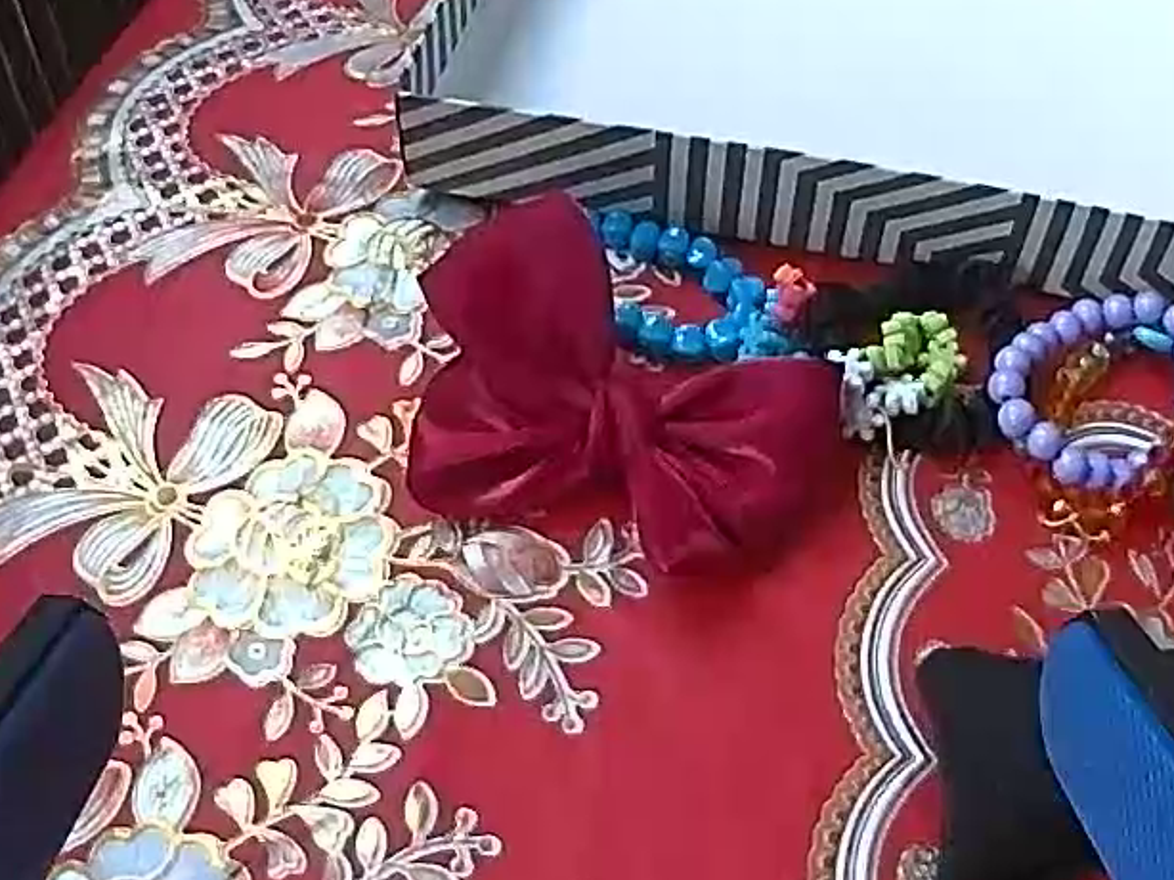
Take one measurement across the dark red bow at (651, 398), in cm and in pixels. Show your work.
True size ~ 10.1 cm
Opposite edges: (450, 341), (847, 454)
Apparent size = sqrt((847 - 450)**2 + (454 - 341)**2) = 413 px
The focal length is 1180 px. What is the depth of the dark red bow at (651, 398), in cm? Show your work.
Distance = focal length * true size / apparent size = 1180 * 10.1 / 413 = 28.9 cm
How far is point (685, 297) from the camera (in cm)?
33.1
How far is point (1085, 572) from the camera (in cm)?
26.7
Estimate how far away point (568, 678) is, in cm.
25.4
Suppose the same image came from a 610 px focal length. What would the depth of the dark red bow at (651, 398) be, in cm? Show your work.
Distance = focal length * true size / apparent size = 610 * 10.1 / 413 = 14.9 cm
